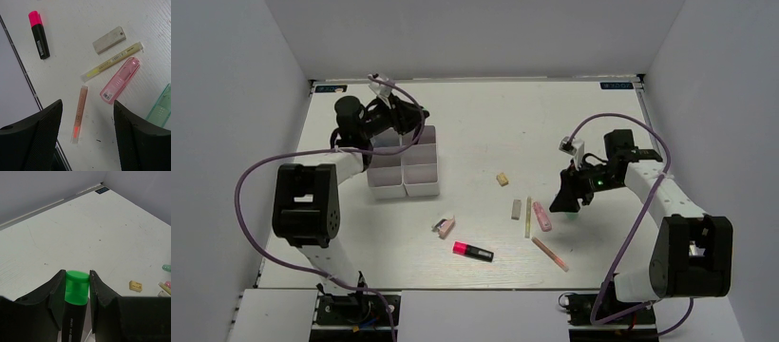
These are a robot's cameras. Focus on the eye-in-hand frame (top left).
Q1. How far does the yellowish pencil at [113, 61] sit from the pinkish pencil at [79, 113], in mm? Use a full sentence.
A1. The straight-line distance between the pinkish pencil at [79, 113] and the yellowish pencil at [113, 61] is 117 millimeters.

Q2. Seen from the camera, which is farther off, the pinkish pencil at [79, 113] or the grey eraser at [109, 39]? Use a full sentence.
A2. In terms of distance to the camera, between the pinkish pencil at [79, 113] and the grey eraser at [109, 39] the larger belongs to the pinkish pencil.

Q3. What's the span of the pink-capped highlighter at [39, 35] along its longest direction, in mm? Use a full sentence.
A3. The longest visible dimension of the pink-capped highlighter at [39, 35] is 108 millimeters.

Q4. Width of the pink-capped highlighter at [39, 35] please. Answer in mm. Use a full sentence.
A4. Side to side, the width of the pink-capped highlighter at [39, 35] is about 26 millimeters.

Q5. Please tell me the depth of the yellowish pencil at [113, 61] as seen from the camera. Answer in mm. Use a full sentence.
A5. The yellowish pencil at [113, 61] is at a depth of 226 millimeters.

